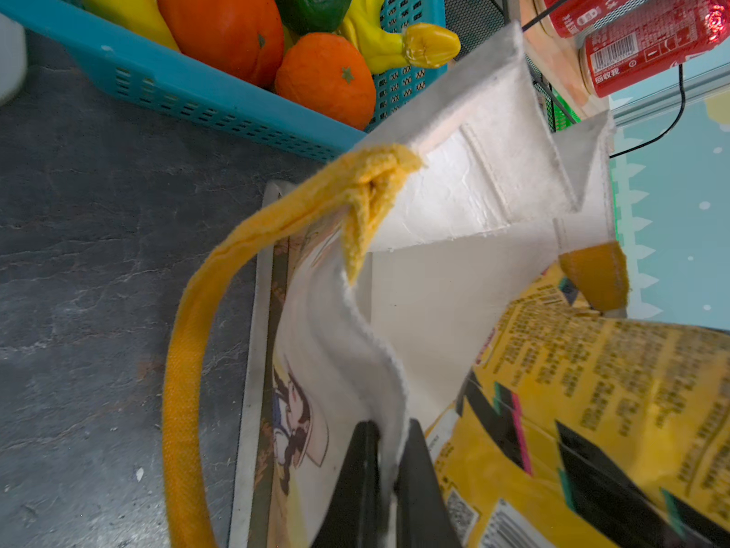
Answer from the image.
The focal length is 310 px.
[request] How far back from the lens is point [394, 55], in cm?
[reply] 24.9
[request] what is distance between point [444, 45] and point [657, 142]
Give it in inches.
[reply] 28.6
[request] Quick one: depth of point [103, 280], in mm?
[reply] 198
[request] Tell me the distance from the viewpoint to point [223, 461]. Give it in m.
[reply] 0.228
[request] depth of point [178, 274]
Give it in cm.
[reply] 22.1
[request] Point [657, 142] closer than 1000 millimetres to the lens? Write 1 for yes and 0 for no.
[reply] 1
